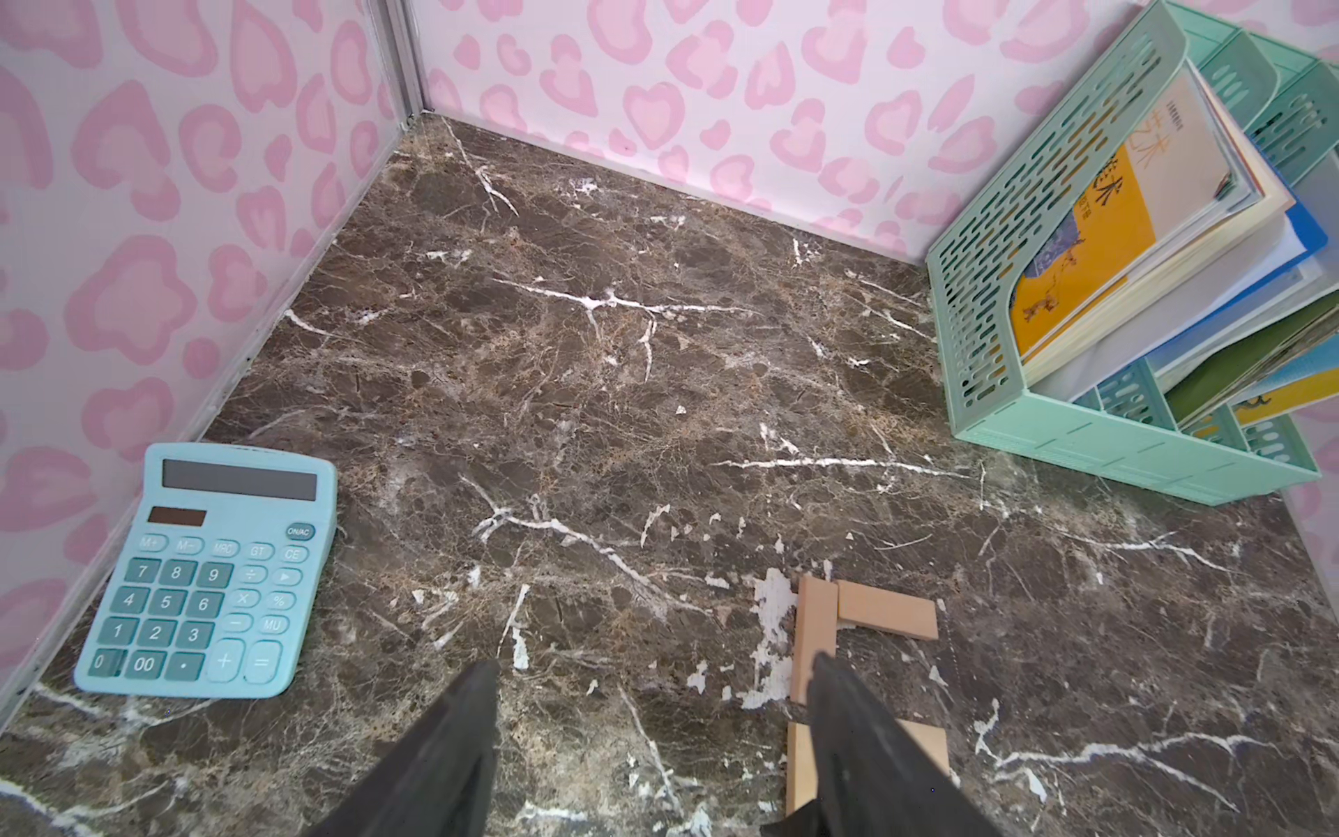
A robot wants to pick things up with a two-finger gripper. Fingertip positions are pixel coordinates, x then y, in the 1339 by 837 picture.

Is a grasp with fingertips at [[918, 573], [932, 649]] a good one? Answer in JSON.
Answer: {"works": false, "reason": "off_balance"}

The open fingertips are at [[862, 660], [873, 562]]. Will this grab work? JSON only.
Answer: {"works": true}

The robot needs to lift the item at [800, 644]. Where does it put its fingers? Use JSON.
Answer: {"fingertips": [[860, 575], [863, 642]]}

